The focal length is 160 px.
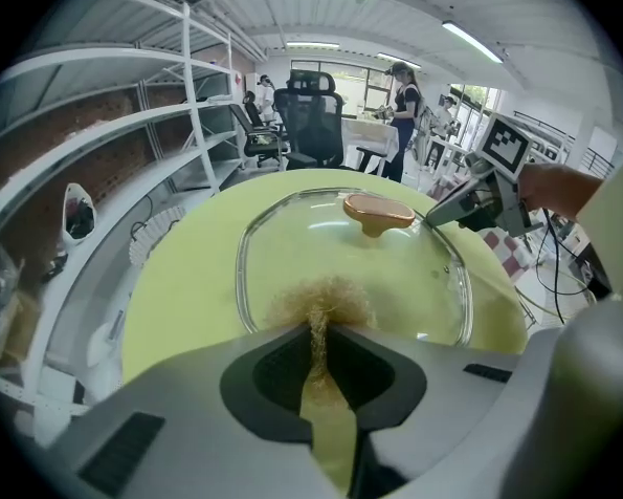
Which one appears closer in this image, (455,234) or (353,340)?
(353,340)

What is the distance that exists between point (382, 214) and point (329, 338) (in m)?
0.114

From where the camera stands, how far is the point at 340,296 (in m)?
0.115

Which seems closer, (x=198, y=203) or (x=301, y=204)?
(x=301, y=204)

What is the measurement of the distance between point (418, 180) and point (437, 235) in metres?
2.958

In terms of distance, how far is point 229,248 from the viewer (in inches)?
7.65

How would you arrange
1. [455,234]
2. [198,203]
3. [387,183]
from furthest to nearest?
[198,203] → [387,183] → [455,234]

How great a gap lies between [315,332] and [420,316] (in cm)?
11.9

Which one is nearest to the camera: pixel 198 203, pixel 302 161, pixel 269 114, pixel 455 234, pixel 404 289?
pixel 404 289

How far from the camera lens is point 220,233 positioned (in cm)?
21.3

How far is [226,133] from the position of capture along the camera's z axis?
5.598 ft

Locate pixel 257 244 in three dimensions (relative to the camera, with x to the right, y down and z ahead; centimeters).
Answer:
(-7.0, -0.6, 19.8)

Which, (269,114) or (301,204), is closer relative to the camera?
(301,204)

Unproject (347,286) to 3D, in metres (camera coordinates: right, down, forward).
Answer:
(0.028, 0.029, 0.119)

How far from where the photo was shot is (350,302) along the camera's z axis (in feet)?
0.375

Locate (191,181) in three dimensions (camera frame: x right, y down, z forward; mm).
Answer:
(-1517, -838, 1618)

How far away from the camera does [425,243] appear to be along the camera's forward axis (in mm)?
212

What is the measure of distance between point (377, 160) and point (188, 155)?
85.28 inches

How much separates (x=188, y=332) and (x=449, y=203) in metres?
0.357

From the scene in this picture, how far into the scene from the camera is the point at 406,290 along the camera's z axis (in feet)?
0.531

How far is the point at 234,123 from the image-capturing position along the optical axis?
1.800 metres

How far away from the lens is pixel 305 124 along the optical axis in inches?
35.21

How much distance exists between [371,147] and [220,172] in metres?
1.906
